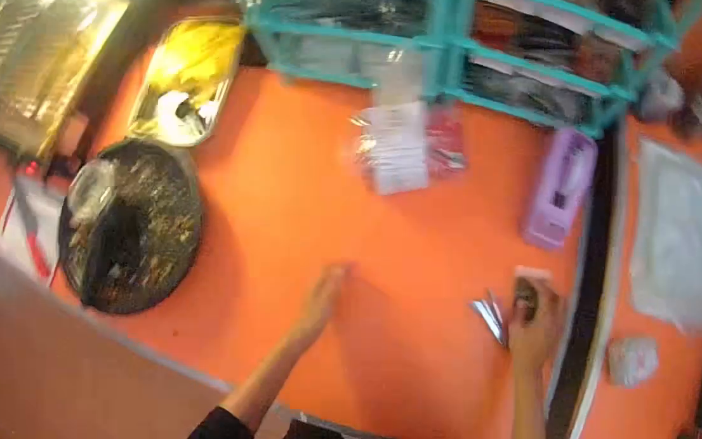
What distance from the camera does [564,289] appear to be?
1.891 feet

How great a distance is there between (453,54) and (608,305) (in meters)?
0.44

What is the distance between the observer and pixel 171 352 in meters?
0.62

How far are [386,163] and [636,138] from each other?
17.38 inches

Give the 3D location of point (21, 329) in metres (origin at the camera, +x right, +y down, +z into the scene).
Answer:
(-0.857, 0.294, 0.719)

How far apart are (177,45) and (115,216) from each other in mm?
406

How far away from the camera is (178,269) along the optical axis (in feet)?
2.01

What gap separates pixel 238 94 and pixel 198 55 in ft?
0.41

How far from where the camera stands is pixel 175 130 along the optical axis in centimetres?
68.6

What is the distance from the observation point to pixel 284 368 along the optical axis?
0.45 meters

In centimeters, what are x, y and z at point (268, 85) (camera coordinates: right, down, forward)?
(-17.6, -29.2, 80.1)

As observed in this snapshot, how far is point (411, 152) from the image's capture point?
1.902 feet

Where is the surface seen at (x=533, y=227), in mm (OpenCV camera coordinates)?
(285, 12, 559)

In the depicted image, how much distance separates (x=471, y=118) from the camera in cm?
63.9

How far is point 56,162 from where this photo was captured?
25.25 inches

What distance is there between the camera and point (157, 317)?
61.6 cm
